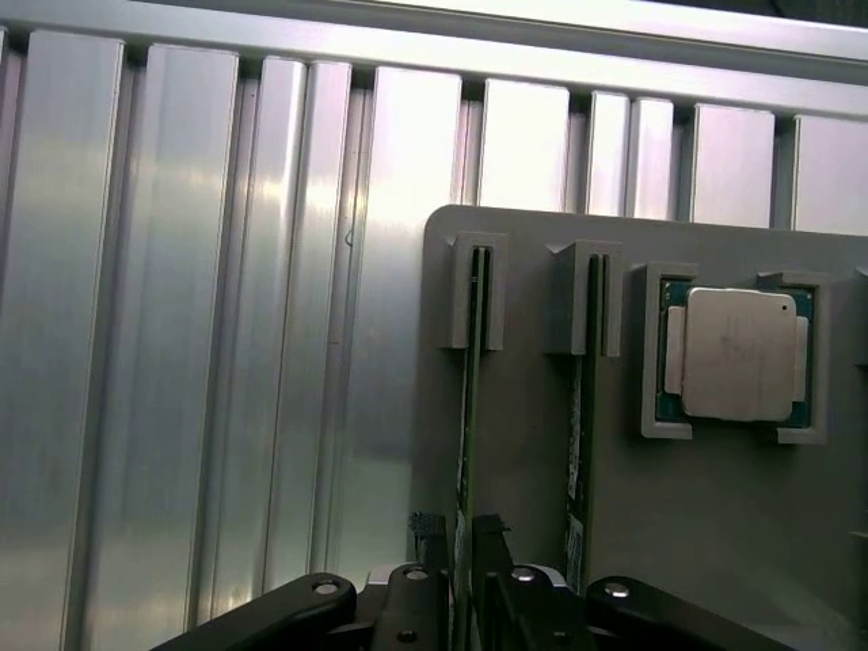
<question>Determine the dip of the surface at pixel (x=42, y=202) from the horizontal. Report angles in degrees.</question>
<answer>0°</answer>
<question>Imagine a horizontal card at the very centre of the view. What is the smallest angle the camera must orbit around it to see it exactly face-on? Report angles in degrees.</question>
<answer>5°</answer>
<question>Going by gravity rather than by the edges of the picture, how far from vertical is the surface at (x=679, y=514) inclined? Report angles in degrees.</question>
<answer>89°</answer>
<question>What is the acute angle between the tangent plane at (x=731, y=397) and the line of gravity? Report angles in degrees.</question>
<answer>89°</answer>
